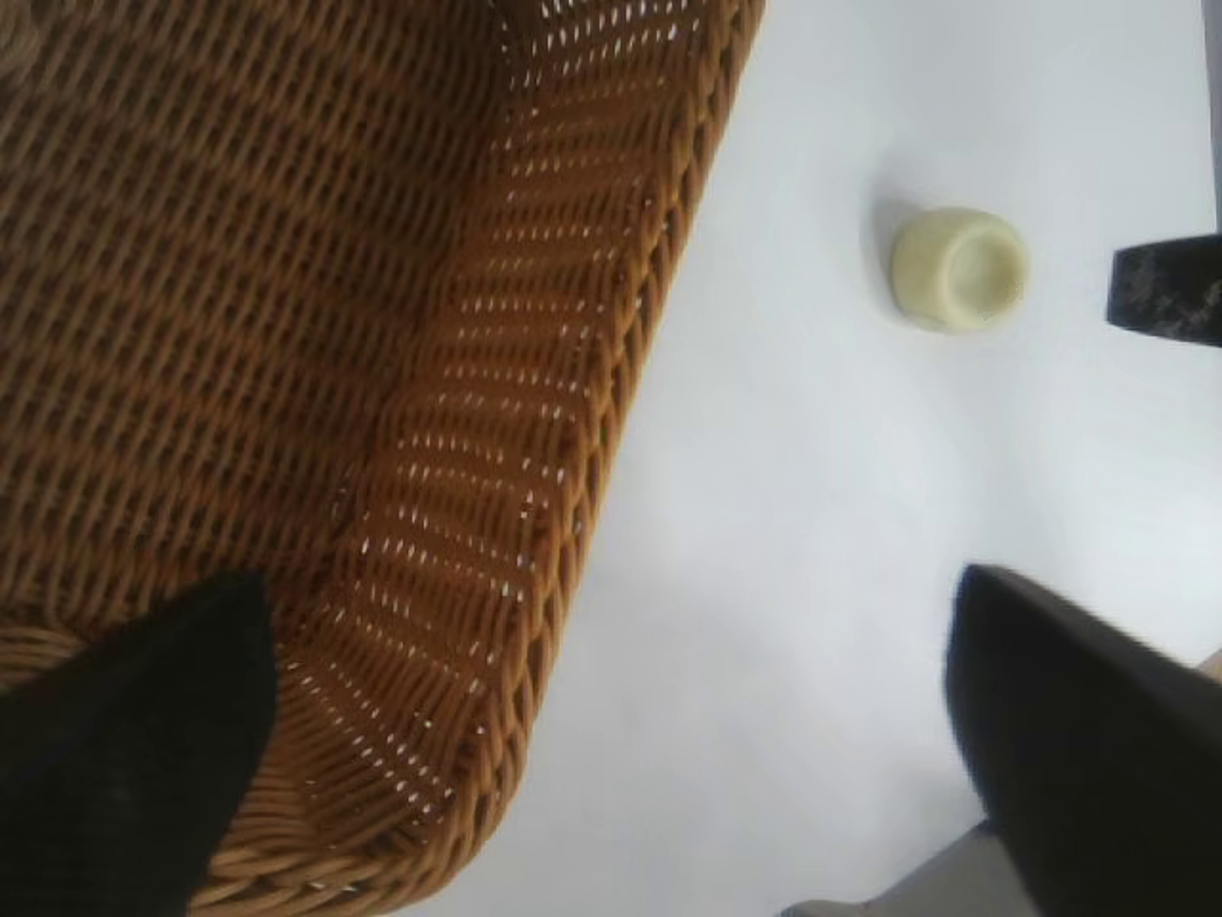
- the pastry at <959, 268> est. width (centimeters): 7
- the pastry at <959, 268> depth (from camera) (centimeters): 45
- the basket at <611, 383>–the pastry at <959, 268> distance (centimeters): 26
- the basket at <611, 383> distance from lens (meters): 0.25
